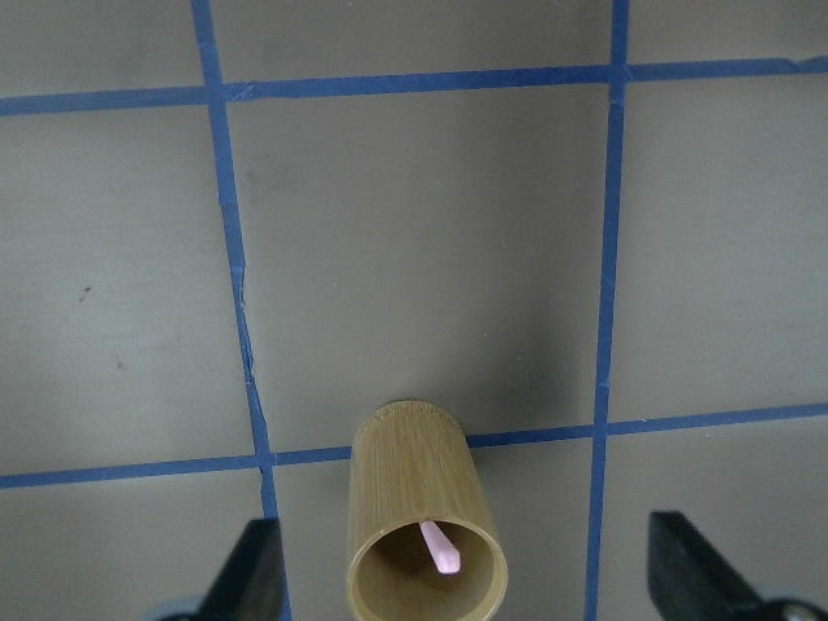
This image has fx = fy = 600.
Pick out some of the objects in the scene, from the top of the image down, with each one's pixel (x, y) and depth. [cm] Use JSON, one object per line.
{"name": "wooden cup", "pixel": [412, 462], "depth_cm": 33.6}
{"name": "pink stick", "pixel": [445, 556], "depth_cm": 29.6}

